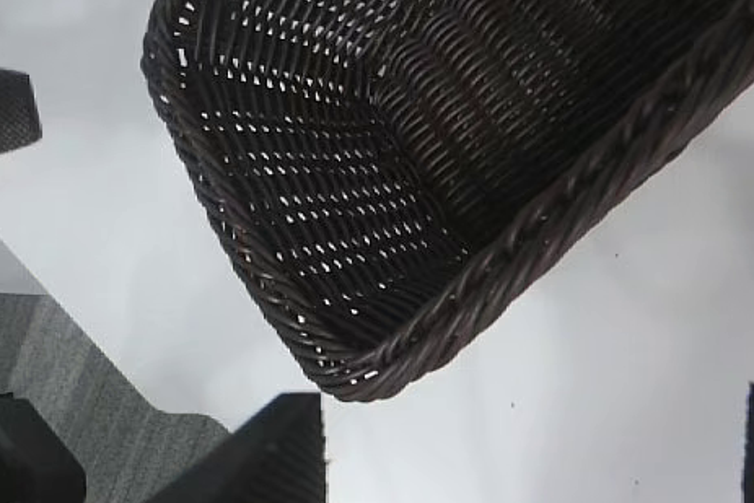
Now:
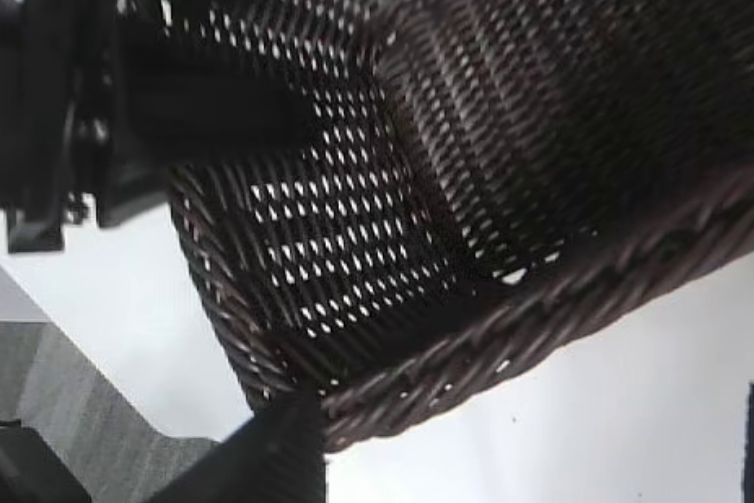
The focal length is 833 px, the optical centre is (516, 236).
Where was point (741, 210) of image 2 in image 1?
moved
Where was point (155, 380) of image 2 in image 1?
[151, 355]
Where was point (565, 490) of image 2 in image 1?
[562, 475]
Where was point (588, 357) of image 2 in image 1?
[588, 343]
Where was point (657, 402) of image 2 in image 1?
[656, 390]
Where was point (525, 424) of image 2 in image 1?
[523, 408]
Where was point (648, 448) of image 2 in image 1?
[646, 435]
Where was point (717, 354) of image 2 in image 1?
[718, 343]
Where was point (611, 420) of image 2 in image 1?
[609, 407]
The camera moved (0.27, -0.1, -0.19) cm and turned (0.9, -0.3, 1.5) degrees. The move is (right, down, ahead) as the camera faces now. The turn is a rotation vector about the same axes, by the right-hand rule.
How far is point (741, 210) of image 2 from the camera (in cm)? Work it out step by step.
In image 1: it moved, so can't triangulate
Depth ≈ 19.3 cm
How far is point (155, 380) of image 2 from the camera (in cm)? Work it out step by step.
In image 1: (151, 355)
Lens distortion: small
Corrected for the turn = (151, 355) rotated by (-0.9, 0.3, -1.5) degrees = (159, 378)
Disparity in x = 159 - 155 = 4 px, too small to triangulate
Depth ≈ 45.7 cm
